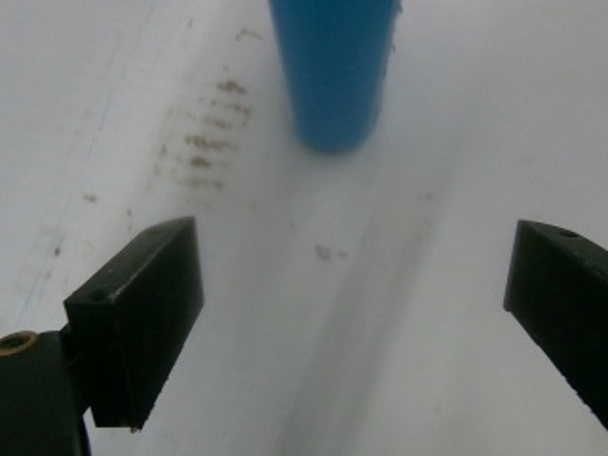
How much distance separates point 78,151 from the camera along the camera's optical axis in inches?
8.81

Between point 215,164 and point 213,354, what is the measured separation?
0.316 ft

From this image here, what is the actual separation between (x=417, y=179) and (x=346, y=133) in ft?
0.15

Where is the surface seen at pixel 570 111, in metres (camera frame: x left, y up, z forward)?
(-0.141, 0.062, 0.213)

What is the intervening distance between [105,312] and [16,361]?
0.01 m

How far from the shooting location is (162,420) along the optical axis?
19.6 centimetres

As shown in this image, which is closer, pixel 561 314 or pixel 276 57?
pixel 561 314

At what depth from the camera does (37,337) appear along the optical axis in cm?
6.9

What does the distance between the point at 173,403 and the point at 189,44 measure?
189mm

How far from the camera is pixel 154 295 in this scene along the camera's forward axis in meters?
0.08

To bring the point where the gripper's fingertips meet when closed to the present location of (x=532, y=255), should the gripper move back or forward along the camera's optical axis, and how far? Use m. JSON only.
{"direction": "back", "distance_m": 0.022}

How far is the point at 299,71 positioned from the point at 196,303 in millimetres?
93

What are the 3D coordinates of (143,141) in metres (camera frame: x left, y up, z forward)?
(0.086, 0.046, 0.223)

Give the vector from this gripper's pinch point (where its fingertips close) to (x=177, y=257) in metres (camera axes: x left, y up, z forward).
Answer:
(0.040, 0.001, -0.022)

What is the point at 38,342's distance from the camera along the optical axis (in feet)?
0.22

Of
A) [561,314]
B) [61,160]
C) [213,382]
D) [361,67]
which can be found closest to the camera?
[561,314]

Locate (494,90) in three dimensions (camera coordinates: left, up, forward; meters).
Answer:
(-0.102, 0.074, 0.217)

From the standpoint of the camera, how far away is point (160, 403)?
198 millimetres

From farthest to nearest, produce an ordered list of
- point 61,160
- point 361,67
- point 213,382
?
point 61,160 → point 213,382 → point 361,67

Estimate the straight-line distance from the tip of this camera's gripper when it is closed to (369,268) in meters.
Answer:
0.09

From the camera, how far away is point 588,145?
0.686 feet

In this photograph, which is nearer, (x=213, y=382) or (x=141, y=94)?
(x=213, y=382)

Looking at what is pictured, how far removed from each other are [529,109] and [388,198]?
90mm

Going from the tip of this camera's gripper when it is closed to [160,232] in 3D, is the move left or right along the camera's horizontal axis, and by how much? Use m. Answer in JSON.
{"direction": "left", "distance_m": 0.045}

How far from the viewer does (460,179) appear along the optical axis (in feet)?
0.69

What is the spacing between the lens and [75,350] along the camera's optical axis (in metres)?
0.07

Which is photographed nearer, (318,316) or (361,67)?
(361,67)
